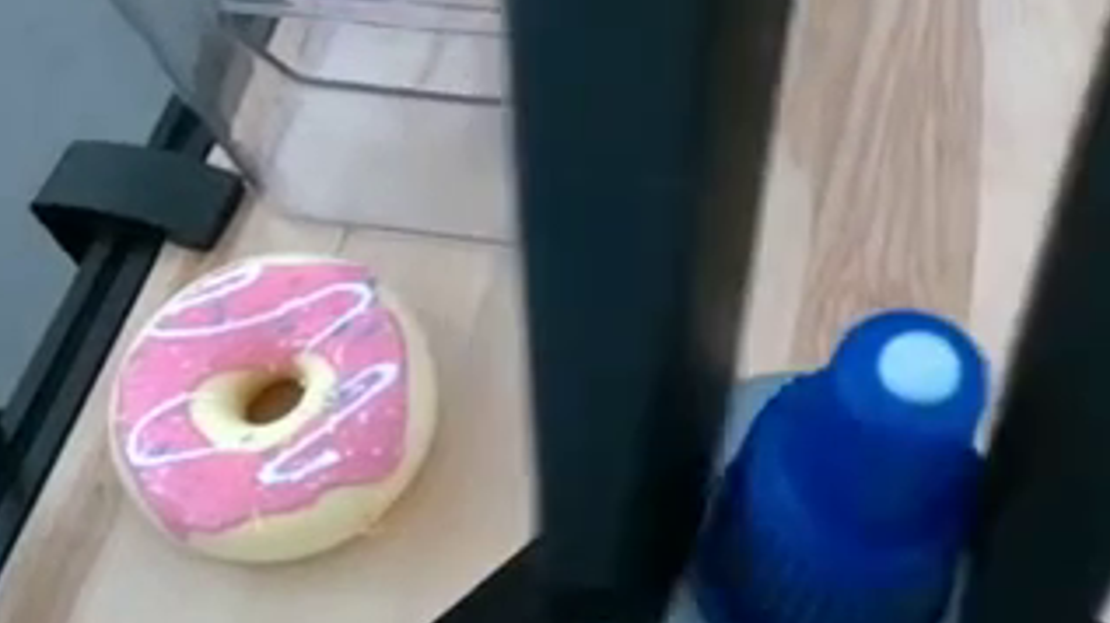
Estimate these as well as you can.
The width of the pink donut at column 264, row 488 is 78 millimeters.
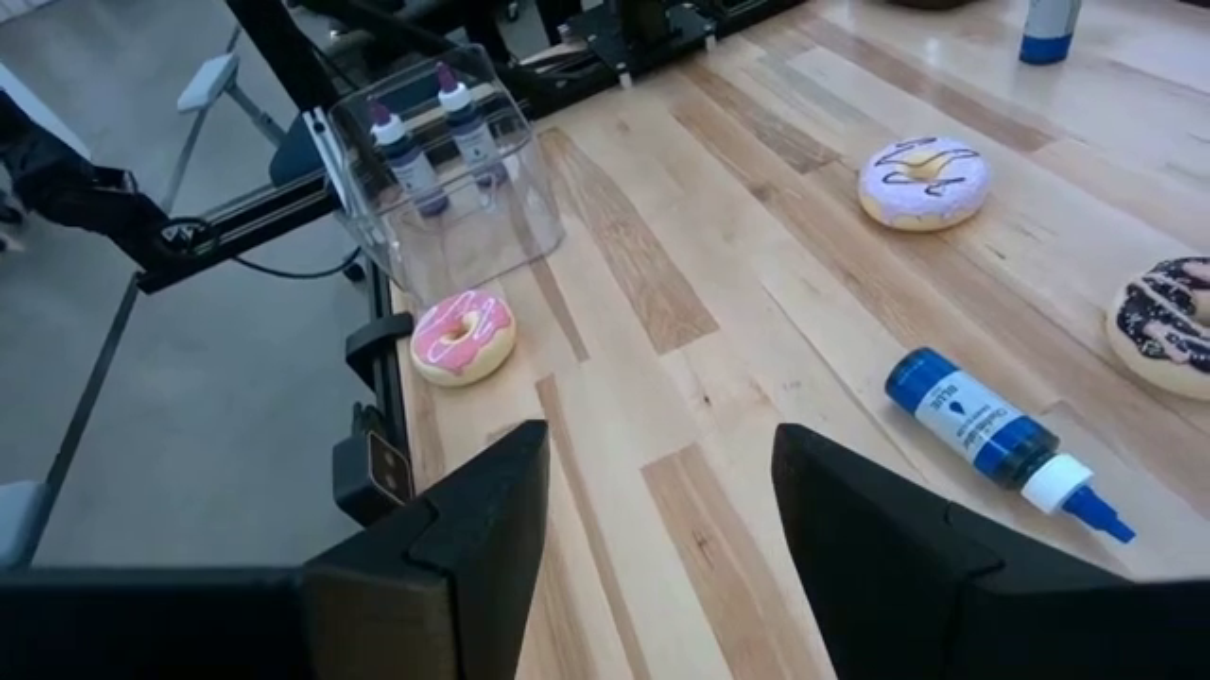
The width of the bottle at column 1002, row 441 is 34 millimeters.
